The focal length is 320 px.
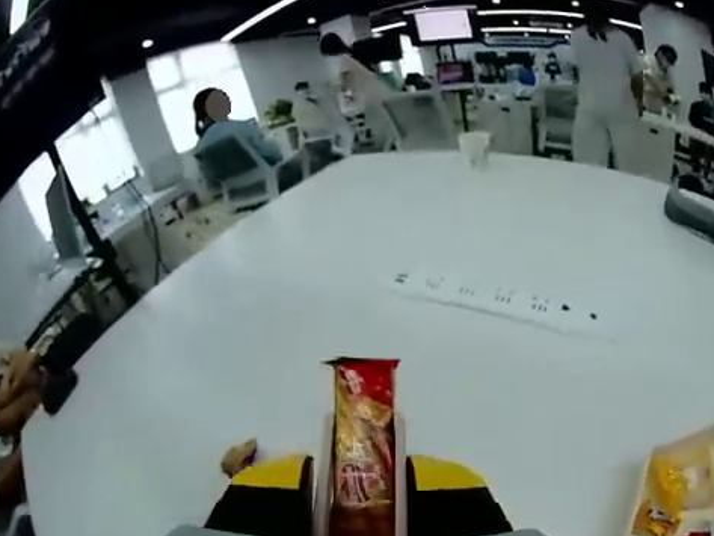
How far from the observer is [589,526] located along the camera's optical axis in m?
0.115

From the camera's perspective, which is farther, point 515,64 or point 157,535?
point 515,64

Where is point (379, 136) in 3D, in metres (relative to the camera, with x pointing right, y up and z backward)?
(0.167, 0.995, -2.271)

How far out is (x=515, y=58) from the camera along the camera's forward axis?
4441 mm

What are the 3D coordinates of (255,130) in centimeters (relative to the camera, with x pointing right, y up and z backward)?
(-59.8, 84.2, -174.0)

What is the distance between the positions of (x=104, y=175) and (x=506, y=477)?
475.7 centimetres

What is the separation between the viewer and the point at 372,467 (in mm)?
96

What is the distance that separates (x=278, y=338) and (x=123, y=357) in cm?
29.7

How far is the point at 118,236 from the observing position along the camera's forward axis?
151.0 cm

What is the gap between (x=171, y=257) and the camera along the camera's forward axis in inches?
100.85

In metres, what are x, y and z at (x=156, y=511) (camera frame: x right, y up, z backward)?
(-0.188, -0.214, -0.185)

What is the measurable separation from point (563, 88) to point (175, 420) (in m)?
2.706

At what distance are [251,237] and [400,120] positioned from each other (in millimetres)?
1395

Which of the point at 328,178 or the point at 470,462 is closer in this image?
the point at 470,462

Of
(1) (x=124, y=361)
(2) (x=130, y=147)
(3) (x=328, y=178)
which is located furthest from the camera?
(2) (x=130, y=147)

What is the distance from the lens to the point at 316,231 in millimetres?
574

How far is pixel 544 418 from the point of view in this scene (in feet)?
0.650

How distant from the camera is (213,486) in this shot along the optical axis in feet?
0.678

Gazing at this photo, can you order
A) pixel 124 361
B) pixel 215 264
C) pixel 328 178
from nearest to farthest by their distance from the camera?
1. pixel 124 361
2. pixel 215 264
3. pixel 328 178

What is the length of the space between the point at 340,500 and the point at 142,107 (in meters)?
5.053

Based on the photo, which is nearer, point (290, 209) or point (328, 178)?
point (290, 209)

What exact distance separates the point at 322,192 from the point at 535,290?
0.571 meters

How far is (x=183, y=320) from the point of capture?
1.440ft
